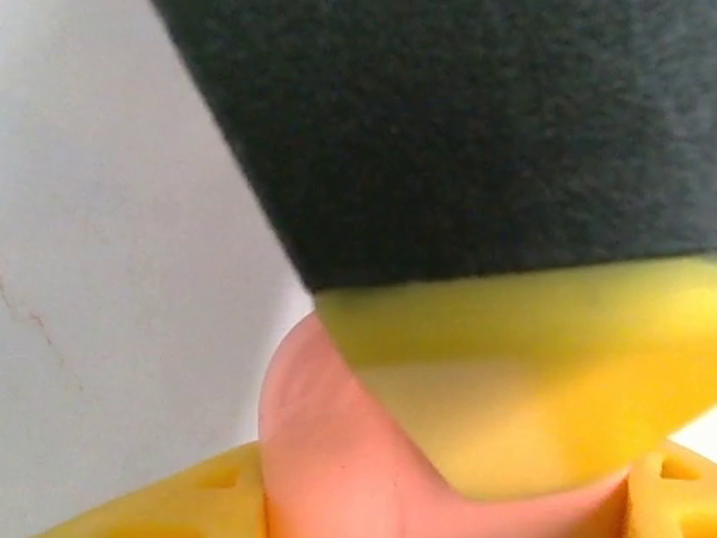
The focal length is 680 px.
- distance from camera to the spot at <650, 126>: 4 cm.
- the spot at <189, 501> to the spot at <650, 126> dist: 6 cm.
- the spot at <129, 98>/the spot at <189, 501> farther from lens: The spot at <129, 98>.
